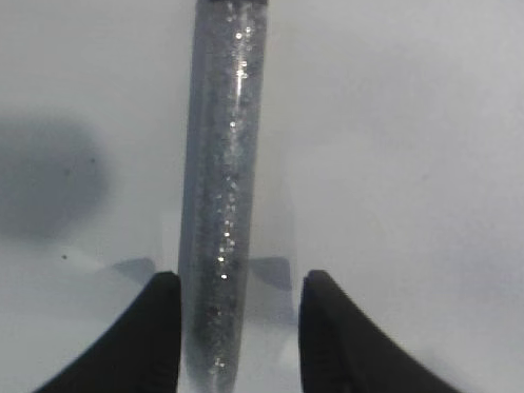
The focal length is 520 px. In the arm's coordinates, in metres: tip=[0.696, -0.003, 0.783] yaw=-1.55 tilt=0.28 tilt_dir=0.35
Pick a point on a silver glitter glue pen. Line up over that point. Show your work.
Silver glitter glue pen: at (228, 190)
Going straight down, the gripper lands at: (242, 294)
Error right in the picture ≈ -0.004 m
Error up in the picture ≈ 0.026 m
Picture right, in the arm's axes = (cos(yaw), sin(yaw)) = (cos(-1.55), sin(-1.55)) = (0.021, -1.000)
Picture up, in the arm's axes = (-sin(yaw), cos(yaw)) = (1.000, 0.021)
Move = error right * picture right + error up * picture up = -0.004 * (0.021, -1.000) + 0.026 * (1.000, 0.021) = (0.026, 0.005) m
Target = tip + move = (0.696, -0.003) + (0.026, 0.005) = (0.722, 0.002) m
Distance to move = sqrt(0.026^2 + 0.005^2) = 0.026 m
Already lined up (within 0.02 m)? 0.026 >= 0.02, so no
